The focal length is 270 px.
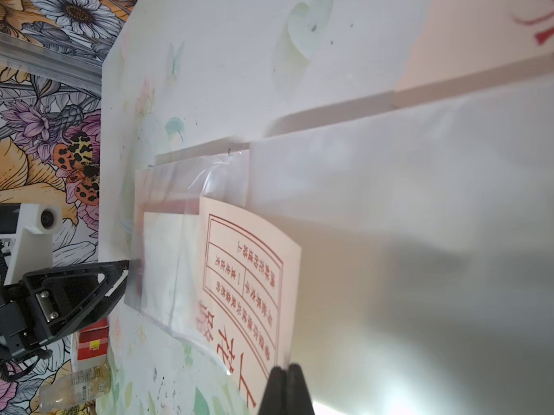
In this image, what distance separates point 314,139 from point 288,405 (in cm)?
11.4

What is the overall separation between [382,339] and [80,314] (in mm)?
287

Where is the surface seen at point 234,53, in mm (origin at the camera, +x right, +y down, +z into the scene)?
(-32, -108, 212)

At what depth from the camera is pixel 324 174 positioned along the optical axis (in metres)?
0.139

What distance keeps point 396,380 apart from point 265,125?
14.8 centimetres

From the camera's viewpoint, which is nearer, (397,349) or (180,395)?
(397,349)

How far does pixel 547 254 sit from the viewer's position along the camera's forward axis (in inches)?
3.02

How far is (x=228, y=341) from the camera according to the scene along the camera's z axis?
151 millimetres

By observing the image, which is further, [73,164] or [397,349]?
[73,164]

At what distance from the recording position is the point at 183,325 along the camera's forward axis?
0.782 ft

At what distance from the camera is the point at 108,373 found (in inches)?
19.24

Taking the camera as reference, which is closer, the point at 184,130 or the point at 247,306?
the point at 247,306

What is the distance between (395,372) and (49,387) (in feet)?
1.917

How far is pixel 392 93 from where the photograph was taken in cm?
11.5

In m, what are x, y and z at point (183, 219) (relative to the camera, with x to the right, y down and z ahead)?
(-0.086, 0.012, 0.253)

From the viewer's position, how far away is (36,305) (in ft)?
0.850

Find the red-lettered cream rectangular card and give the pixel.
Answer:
(239, 271)

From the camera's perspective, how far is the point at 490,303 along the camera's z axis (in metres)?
0.086
